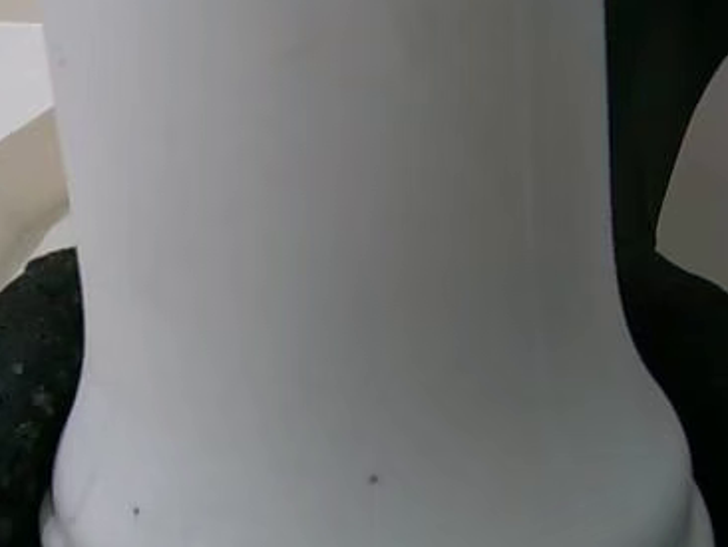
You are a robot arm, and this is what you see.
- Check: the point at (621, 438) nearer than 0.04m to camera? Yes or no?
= no
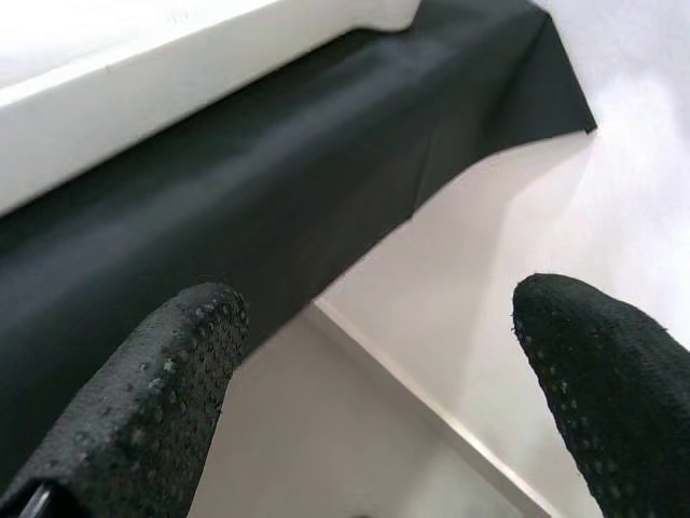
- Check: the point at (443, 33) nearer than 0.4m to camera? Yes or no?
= yes
